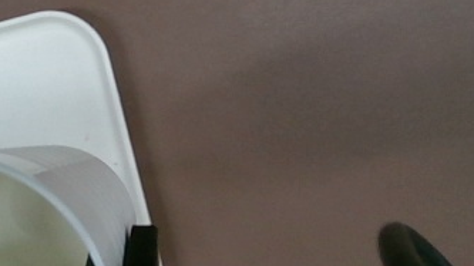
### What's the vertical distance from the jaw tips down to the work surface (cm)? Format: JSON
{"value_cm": 15}

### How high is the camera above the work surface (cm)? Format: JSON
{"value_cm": 31}

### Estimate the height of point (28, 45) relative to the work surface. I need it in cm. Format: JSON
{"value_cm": 0}

